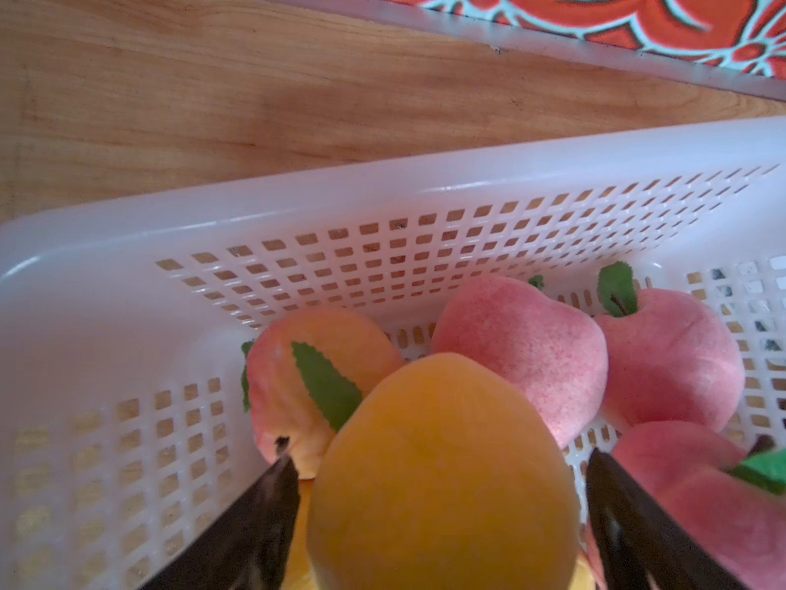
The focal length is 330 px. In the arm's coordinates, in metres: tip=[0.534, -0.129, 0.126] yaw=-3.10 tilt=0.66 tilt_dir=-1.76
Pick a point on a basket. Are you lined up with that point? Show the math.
Basket: at (107, 245)
Going straight down, the gripper lands at: (430, 473)
Gap right in the picture ~ -0.089 m
Gap up in the picture ~ 0.060 m
Picture right, in the arm's axes = (cos(yaw), sin(yaw)) = (cos(-3.10), sin(-3.10)) = (-0.999, -0.042)
Picture up, in the arm's axes = (-sin(yaw), cos(yaw)) = (0.042, -0.999)
Move = gap right * picture right + gap up * picture up = -0.089 * (-0.999, -0.042) + 0.060 * (0.042, -0.999) = (0.091, -0.056) m
Target = tip + move = (0.534, -0.129) + (0.091, -0.056) = (0.625, -0.185) m
Length of the move = sqrt(0.091**2 + (-0.056)**2) = 0.107 m
Lined up (within 0.02 m)? 0.107 >= 0.02, so no
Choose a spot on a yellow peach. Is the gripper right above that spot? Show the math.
Yellow peach: at (443, 485)
Going straight down, the gripper lands at: (430, 473)
Gap right in the picture ~ -0.002 m
Gap up in the picture ~ 0.006 m, after correcting for the viewing angle (in raw pixels, the point is below the landing spot)
Picture right, in the arm's axes = (cos(yaw), sin(yaw)) = (cos(-3.10), sin(-3.10)) = (-0.999, -0.042)
Picture up, in the arm's axes = (-sin(yaw), cos(yaw)) = (0.042, -0.999)
Move = gap right * picture right + gap up * picture up = -0.002 * (-0.999, -0.042) + 0.006 * (0.042, -0.999) = (0.002, -0.006) m
Target = tip + move = (0.534, -0.129) + (0.002, -0.006) = (0.536, -0.135) m
Length of the move = sqrt(0.002**2 + (-0.006)**2) = 0.006 m
Lined up (within 0.02 m)? 0.006 < 0.02, so yes
